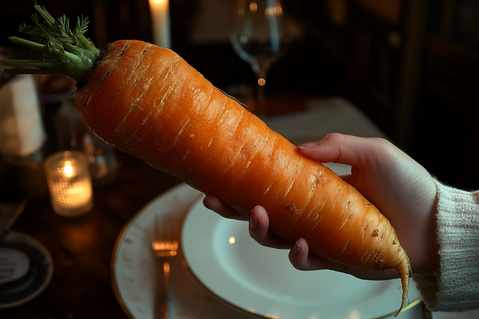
A gripper closing on the glass votive holder needs an opening of about 1.9 inches.
The true length of the glass votive holder, not its pixel size, is 2.9 inches.
